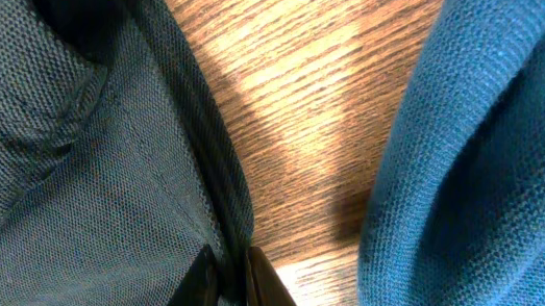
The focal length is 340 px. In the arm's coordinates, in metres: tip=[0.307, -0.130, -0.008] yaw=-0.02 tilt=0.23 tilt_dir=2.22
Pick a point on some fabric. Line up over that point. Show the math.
Fabric: pixel (466, 256)
Going straight down, the gripper lands at: (236, 261)
Error right in the image: about 0.051 m
Error up in the image: about 0.016 m
Image right, in the arm's axes = (cos(yaw), sin(yaw)) = (cos(-0.02), sin(-0.02)) = (1.000, -0.020)
Image up, in the arm's axes = (-sin(yaw), cos(yaw)) = (0.020, 1.000)
Move = error right * image right + error up * image up = 0.051 * (1.000, -0.020) + 0.016 * (0.020, 1.000) = (0.051, 0.015) m
Goal = tip + move = (0.307, -0.130) + (0.051, 0.015) = (0.358, -0.115) m
Distance to move = sqrt(0.051^2 + 0.015^2) = 0.053 m
Lined up before moving (within 0.02 m)? 0.053 >= 0.02, so no
